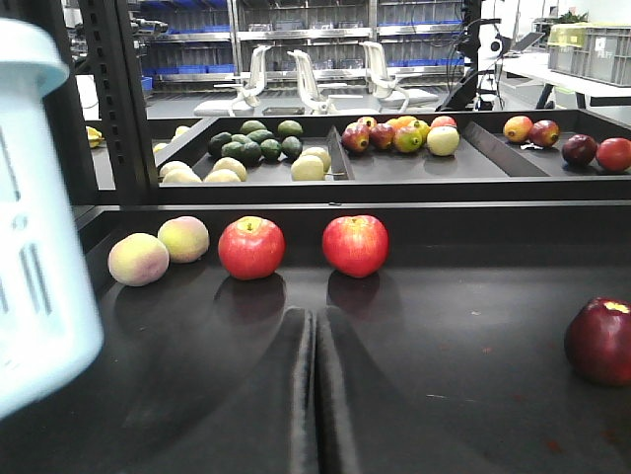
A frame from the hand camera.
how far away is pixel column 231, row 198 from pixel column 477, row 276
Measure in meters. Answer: 0.470 m
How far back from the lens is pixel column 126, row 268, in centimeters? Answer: 69.8 cm
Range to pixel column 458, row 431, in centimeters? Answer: 45.3 cm
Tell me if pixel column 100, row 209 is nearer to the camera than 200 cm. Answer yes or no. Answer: yes
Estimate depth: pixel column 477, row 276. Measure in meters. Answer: 0.728 m
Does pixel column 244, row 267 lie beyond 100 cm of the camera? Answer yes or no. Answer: no
